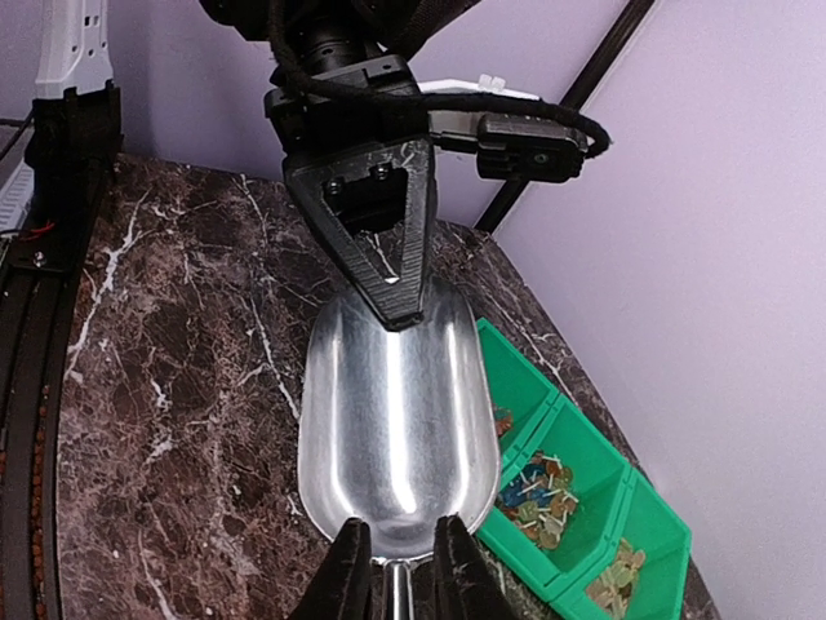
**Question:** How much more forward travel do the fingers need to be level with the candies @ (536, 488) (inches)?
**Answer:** 9.3in.

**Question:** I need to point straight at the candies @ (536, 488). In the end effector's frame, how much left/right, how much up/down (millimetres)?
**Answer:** Right by 138mm, down by 258mm.

